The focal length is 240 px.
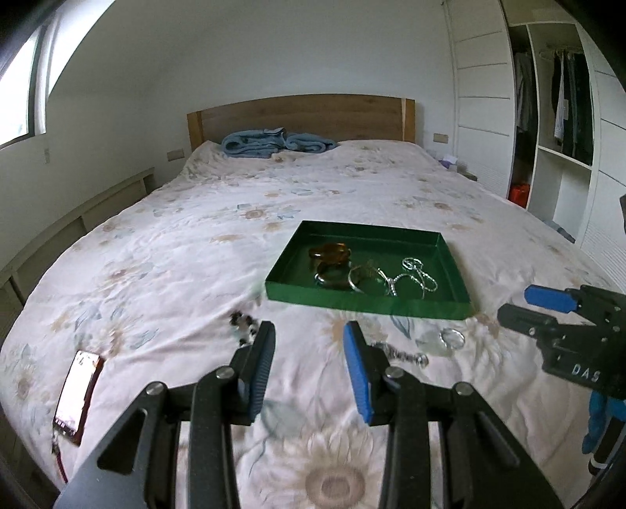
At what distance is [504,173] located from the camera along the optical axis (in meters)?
1.250

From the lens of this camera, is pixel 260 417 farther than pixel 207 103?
No

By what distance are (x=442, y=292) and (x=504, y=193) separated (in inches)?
65.35

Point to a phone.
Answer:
(76, 396)

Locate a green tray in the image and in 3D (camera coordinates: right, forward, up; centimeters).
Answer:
(368,305), at (7.8, 31.4, -5.7)

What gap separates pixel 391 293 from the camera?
350mm

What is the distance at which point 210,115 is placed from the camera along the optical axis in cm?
151.3

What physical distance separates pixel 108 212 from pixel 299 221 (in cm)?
149.1

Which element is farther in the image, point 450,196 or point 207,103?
point 207,103

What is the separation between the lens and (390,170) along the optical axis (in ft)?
3.559

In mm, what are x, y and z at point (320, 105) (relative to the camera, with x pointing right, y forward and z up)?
(79, 1530, 1192)

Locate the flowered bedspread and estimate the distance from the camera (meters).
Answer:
(176, 255), 0.479 meters

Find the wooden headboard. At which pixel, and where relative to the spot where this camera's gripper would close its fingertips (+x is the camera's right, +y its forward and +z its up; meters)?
(301,114), offset (-0.062, 1.428, 1.156)

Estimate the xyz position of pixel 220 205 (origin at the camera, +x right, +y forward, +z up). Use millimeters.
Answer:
(-300, 747, 194)

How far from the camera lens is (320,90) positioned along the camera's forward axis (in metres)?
1.512

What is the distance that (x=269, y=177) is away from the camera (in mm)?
1055

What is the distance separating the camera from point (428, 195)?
739 mm

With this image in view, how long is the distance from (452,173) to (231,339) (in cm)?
132.7

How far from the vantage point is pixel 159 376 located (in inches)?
9.11

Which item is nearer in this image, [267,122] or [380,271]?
[380,271]

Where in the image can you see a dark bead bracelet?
(245, 323)

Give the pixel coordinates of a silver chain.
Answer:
(419, 274)
